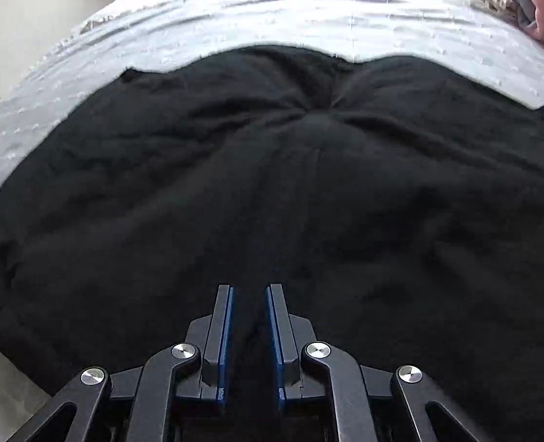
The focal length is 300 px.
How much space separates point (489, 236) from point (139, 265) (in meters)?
0.195

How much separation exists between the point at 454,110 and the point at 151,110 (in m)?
0.246

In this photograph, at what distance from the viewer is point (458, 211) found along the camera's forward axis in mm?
147

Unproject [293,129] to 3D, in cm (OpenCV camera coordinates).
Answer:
(1.4, -5.9, 19.1)

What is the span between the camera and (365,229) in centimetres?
14.9

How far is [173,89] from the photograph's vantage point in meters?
0.244

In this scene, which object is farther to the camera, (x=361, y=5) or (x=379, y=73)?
(x=361, y=5)

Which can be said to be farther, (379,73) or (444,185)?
(379,73)

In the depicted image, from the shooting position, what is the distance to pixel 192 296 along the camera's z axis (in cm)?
14.3

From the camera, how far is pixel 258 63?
0.834 ft

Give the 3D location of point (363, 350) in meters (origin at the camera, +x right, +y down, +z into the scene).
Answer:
(0.040, 0.056, 0.118)

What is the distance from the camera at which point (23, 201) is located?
0.200 m

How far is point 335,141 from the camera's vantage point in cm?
18.0

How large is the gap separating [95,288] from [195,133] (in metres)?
0.123

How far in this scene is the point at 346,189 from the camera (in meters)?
0.160

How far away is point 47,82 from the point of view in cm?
48.9

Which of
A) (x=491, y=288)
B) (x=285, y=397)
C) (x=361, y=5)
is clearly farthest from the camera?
(x=361, y=5)

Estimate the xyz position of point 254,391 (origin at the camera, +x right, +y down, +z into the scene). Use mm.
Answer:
(-7, 74, 116)

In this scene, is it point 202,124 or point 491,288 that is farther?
point 202,124

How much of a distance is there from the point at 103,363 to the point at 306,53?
0.988 ft

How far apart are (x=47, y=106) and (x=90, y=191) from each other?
404mm

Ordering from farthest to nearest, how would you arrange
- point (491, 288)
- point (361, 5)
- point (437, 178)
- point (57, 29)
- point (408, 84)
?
point (57, 29)
point (361, 5)
point (408, 84)
point (437, 178)
point (491, 288)

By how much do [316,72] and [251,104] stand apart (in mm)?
83
